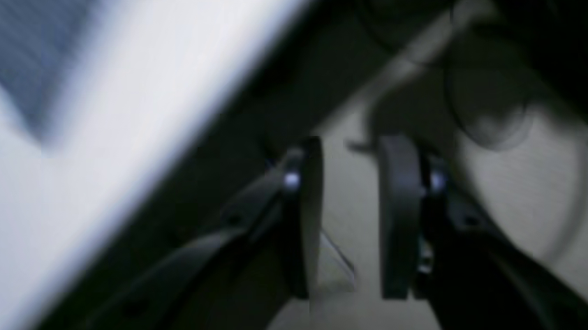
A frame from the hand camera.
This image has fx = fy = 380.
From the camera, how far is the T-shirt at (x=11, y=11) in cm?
20.3 cm
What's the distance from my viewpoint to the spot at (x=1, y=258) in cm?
26.7 cm
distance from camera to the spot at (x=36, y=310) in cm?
26.9 cm
